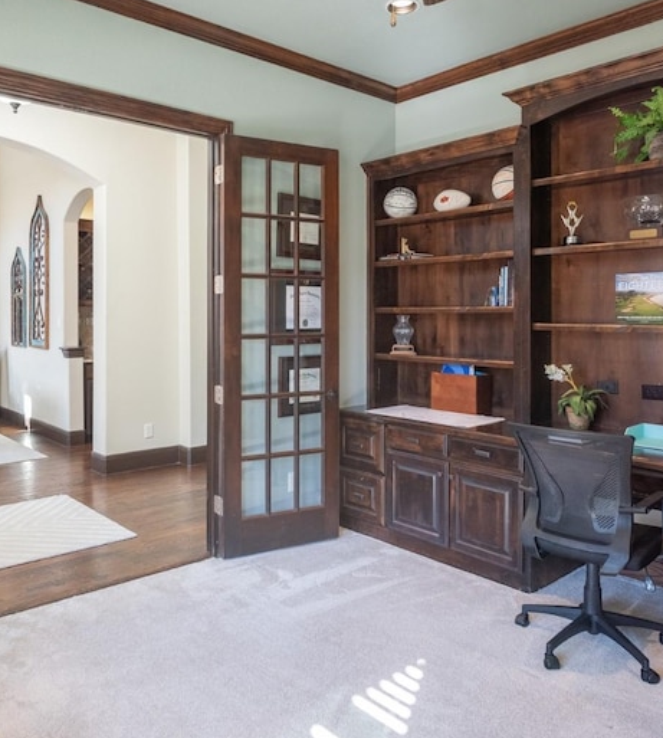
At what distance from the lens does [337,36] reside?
362cm

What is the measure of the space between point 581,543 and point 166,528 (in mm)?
2608

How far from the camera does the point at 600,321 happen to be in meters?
3.61

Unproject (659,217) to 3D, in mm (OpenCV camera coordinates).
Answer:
(1617, -751, 3189)

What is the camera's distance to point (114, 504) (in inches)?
188

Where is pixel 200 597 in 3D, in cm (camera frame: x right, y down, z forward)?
(-65, 112, 324)

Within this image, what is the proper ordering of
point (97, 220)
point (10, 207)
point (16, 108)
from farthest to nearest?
point (10, 207) → point (97, 220) → point (16, 108)

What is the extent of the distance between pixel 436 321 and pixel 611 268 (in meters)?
1.17

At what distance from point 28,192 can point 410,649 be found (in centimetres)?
705

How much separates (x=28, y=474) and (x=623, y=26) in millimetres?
5510

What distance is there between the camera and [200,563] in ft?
12.1

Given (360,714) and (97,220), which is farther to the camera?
(97,220)

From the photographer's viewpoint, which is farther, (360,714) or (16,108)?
(16,108)

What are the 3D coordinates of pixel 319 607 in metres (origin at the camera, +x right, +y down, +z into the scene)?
(-0.06, 1.12, 3.15)

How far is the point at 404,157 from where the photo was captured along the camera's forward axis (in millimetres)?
4113

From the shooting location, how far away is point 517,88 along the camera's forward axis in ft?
12.3

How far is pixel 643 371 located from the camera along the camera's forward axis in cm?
351

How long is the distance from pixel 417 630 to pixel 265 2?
314cm

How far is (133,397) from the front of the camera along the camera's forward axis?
18.9 ft

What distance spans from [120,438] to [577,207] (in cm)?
413

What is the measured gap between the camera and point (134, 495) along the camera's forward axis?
5.02 metres

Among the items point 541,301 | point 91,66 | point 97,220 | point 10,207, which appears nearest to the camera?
point 91,66

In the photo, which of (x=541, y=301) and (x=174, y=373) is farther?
(x=174, y=373)
